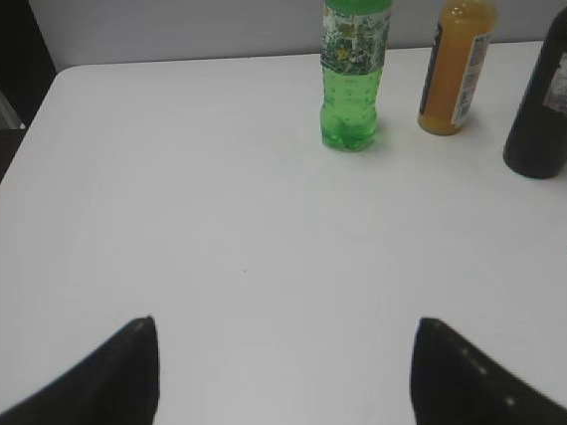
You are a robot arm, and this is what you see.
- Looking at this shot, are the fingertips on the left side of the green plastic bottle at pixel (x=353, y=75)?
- yes
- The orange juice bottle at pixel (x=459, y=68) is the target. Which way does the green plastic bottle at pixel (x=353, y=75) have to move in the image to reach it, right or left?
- right
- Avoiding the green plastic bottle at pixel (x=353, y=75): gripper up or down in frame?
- down
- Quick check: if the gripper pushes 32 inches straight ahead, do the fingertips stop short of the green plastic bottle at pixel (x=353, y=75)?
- no
